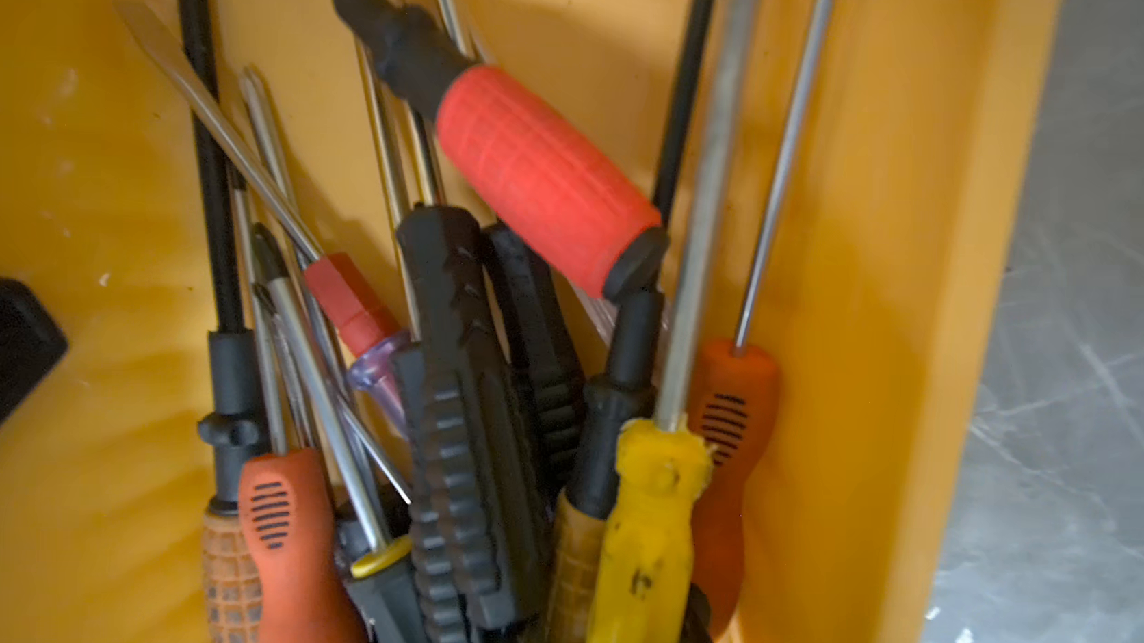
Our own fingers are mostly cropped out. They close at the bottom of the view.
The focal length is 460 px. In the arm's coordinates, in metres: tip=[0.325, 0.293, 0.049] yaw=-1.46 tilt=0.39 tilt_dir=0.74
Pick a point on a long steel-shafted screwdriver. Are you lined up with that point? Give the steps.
Long steel-shafted screwdriver: pixel (638, 562)
Going straight down, the gripper lands at: (593, 634)
Error right in the picture ≈ 0.011 m
Error up in the picture ≈ 0.026 m
Picture right, in the arm's axes = (cos(yaw), sin(yaw)) = (cos(-1.46), sin(-1.46)) = (0.111, -0.994)
Picture up, in the arm's axes = (-sin(yaw), cos(yaw)) = (0.994, 0.111)
Move = error right × picture right + error up × picture up = 0.011 × (0.111, -0.994) + 0.026 × (0.994, 0.111) = (0.027, -0.008) m
Target = tip + move = (0.325, 0.293) + (0.027, -0.008) = (0.352, 0.285) m
Distance to move = √(0.027² + (-0.008)²) = 0.028 m
Lined up (within 0.02 m)? 0.028 ≥ 0.02, so no
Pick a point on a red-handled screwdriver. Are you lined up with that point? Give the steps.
Red-handled screwdriver: pixel (544, 173)
Going straight down, the gripper lands at: (593, 634)
Error right in the picture ≈ -0.008 m
Error up in the picture ≈ 0.084 m
Picture right, in the arm's axes = (cos(yaw), sin(yaw)) = (cos(-1.46), sin(-1.46)) = (0.111, -0.994)
Picture up, in the arm's axes = (-sin(yaw), cos(yaw)) = (0.994, 0.111)
Move = error right × picture right + error up × picture up = -0.008 × (0.111, -0.994) + 0.084 × (0.994, 0.111) = (0.083, 0.017) m
Target = tip + move = (0.325, 0.293) + (0.083, 0.017) = (0.408, 0.310) m
Distance to move = √(0.083² + 0.017²) = 0.085 m
Lined up (within 0.02 m)? 0.085 ≥ 0.02, so no
